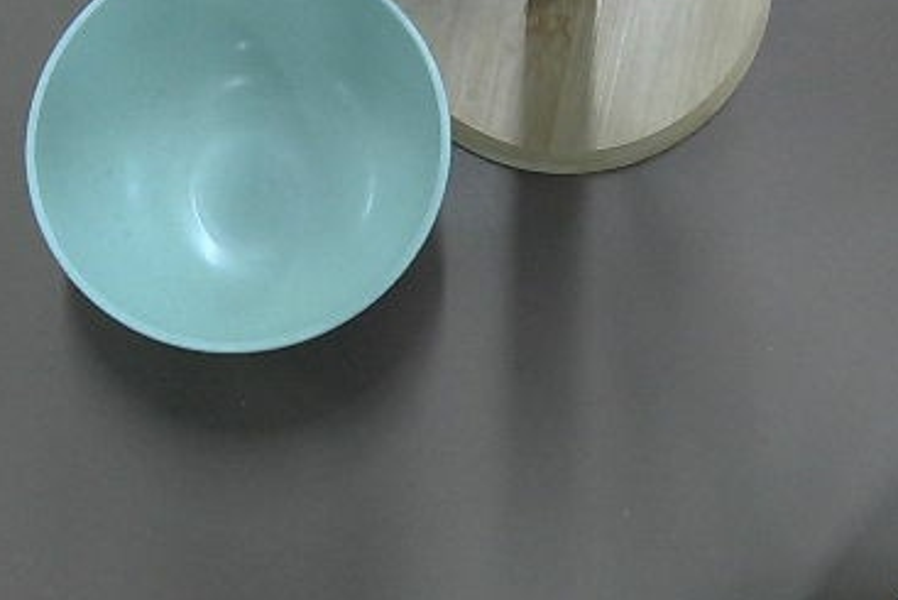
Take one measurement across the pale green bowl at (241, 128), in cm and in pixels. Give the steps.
Real size ≈ 13.4 cm
Opposite edges: (28, 146), (449, 146)
Size in the image = 449 − 28 = 421 px
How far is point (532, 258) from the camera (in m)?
0.409
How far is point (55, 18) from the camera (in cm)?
42.6
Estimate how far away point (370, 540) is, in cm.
39.7
